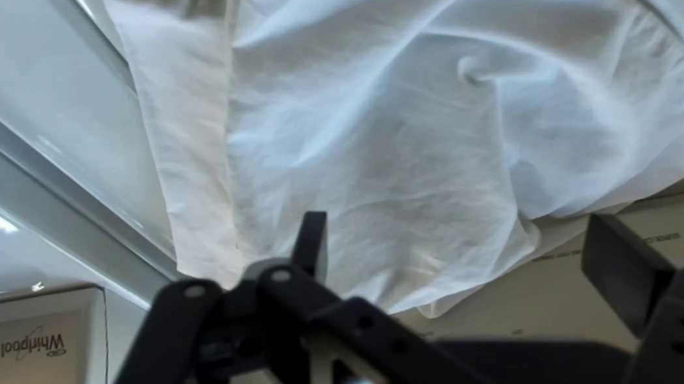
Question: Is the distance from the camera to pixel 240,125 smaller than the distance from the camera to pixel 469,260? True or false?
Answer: True.

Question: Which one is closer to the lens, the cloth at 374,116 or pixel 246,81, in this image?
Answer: pixel 246,81

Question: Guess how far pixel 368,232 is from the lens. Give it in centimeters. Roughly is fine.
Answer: 27

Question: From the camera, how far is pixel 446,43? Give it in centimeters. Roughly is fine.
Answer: 22

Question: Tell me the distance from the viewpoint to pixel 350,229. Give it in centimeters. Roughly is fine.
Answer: 27

